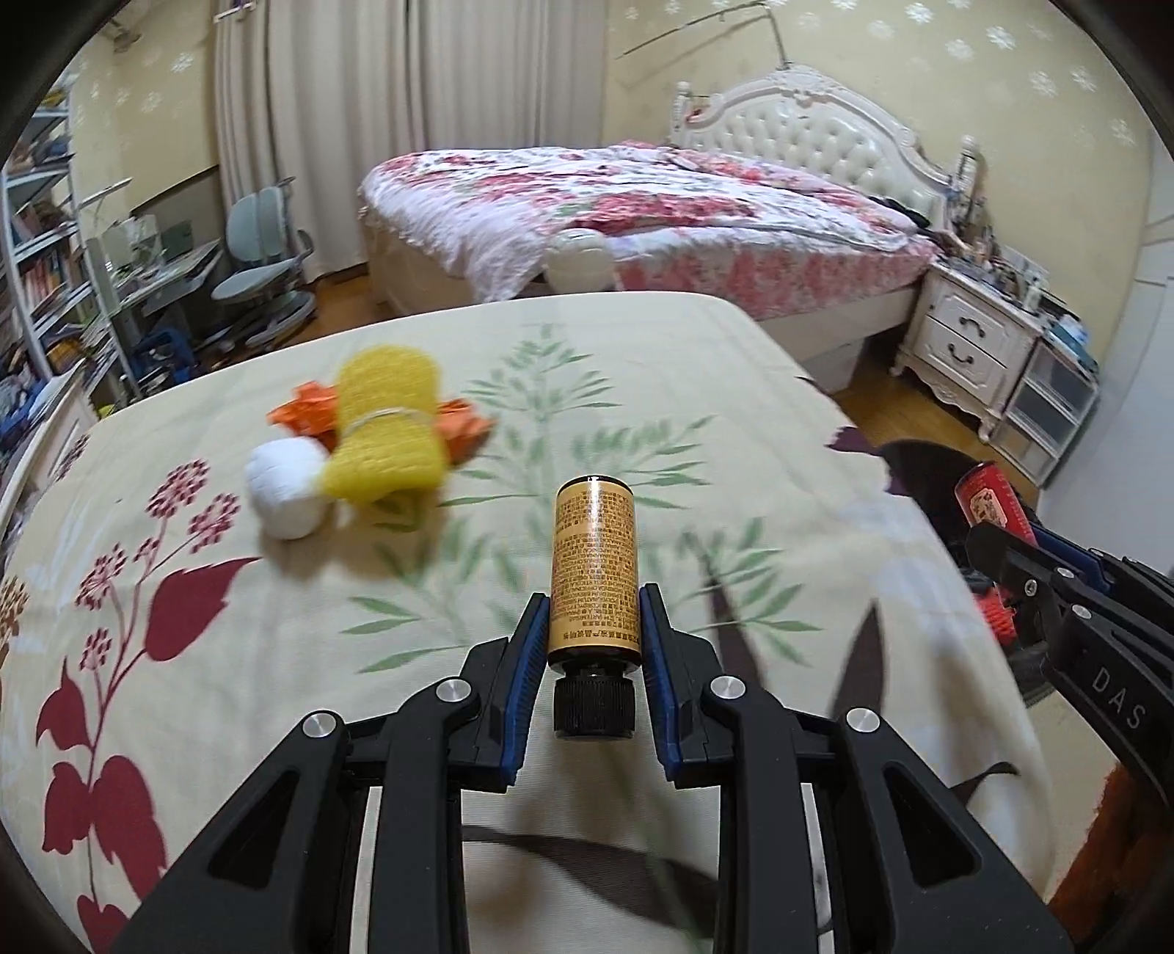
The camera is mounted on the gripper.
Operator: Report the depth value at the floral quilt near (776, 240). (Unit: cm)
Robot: Depth: 75.2 cm.
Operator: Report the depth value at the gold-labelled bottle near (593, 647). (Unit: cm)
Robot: Depth: 9.8 cm.
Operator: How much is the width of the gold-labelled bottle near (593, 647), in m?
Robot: Probably around 0.021 m.
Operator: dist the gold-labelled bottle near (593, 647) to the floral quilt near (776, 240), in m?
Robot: I get 0.934 m.
